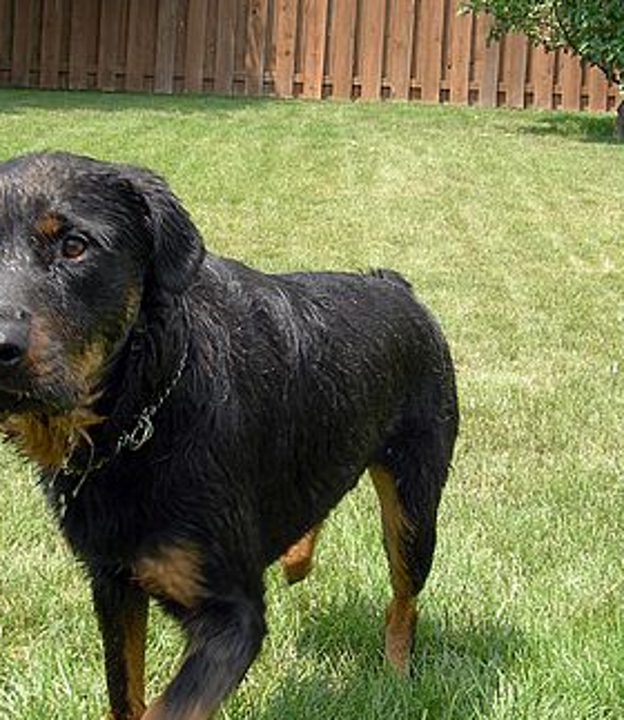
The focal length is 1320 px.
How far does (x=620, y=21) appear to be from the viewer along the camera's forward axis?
46.7 feet

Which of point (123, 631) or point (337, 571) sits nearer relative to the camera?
point (123, 631)

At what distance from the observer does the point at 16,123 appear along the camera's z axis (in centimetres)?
1333

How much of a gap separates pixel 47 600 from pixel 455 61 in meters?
15.6

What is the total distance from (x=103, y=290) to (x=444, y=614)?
154 centimetres

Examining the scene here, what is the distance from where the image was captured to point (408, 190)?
10.6m

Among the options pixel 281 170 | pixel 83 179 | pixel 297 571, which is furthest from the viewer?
pixel 281 170

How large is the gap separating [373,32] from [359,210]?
9.00 meters

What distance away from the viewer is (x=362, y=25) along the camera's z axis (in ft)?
58.9

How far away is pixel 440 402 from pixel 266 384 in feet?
2.72

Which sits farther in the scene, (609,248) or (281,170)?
(281,170)

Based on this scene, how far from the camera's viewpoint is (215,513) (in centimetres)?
238

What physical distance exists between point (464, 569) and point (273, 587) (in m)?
0.53

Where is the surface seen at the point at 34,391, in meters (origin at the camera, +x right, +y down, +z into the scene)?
(-0.45, 0.05, 2.12)

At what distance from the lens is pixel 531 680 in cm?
293

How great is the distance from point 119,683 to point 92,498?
1.62 ft

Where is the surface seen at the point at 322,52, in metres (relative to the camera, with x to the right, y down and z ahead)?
(0.14, -4.30, 18.16)

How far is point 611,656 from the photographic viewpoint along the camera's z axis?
9.78ft

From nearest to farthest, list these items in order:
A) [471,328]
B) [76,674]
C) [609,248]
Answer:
[76,674] < [471,328] < [609,248]

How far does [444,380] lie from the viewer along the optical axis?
342cm

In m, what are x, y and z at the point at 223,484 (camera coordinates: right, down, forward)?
(-0.16, 0.23, 2.43)

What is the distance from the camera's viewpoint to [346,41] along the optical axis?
712 inches

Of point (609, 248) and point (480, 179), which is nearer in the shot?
point (609, 248)
